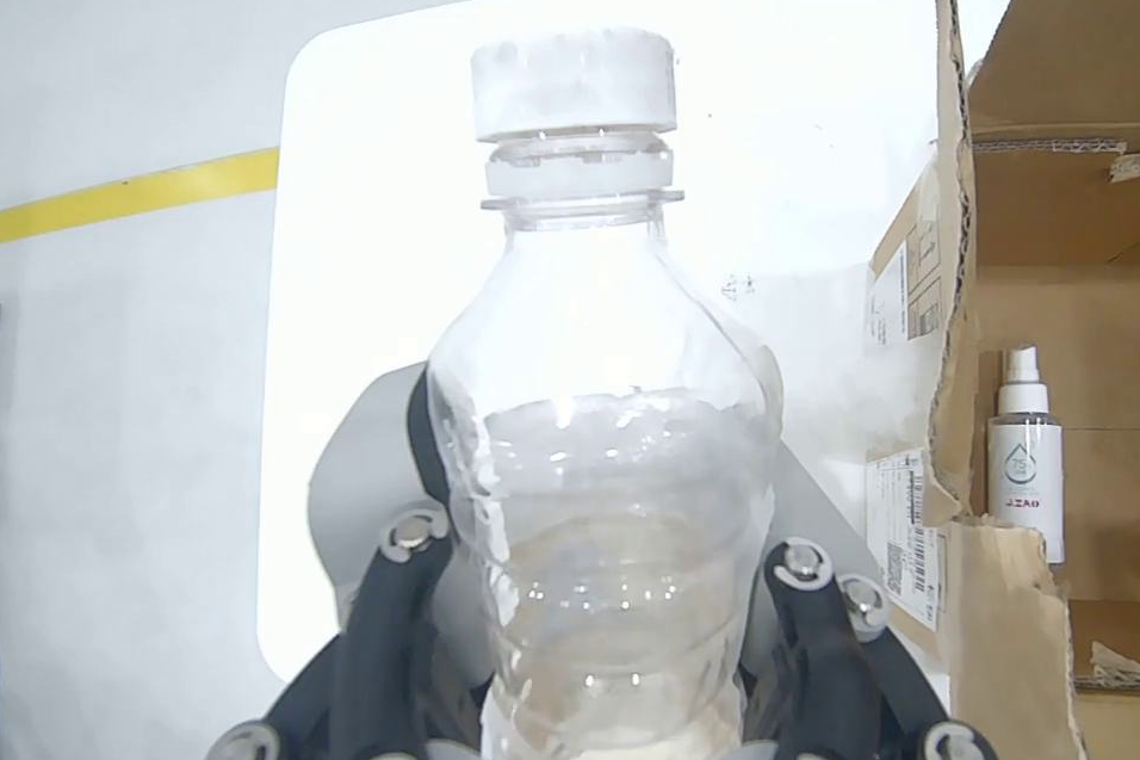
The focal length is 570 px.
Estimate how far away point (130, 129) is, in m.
1.346
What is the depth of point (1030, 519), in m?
0.336
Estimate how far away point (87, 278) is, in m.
1.327
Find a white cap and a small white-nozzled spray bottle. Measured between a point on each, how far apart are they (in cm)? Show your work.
White cap: pixel (582, 79), depth ≈ 8.4 cm
Small white-nozzled spray bottle: pixel (1022, 438), depth ≈ 34.1 cm
Difference across the image ≈ 26.6 cm
Depth difference = 34.1 - 8.4 = 25.7 cm
Distance = √(difference across the image² + depth difference²) = √(26.6² + 25.7²) = 37.0 cm
